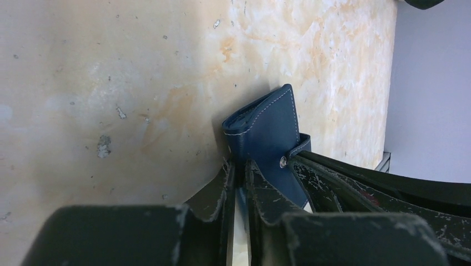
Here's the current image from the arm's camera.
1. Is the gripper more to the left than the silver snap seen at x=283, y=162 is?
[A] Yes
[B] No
[A]
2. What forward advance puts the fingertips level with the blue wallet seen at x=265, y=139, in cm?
1.4 cm.
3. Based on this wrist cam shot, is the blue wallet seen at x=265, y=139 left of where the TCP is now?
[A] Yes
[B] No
[B]
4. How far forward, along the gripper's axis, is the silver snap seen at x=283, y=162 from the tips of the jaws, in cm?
1.5 cm.
